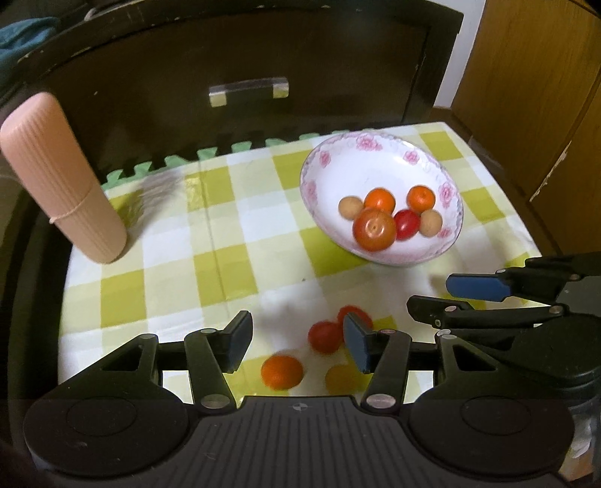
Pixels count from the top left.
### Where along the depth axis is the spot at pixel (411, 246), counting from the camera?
27.4 centimetres

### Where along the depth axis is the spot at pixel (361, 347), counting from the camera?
11.2 centimetres

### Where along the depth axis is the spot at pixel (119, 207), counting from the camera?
29.1 centimetres

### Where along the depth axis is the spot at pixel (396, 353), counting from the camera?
8.5 centimetres

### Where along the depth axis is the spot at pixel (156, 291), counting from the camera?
24.6 centimetres

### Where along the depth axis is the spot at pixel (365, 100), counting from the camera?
33.1 centimetres

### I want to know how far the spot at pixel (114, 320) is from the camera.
22.6 centimetres

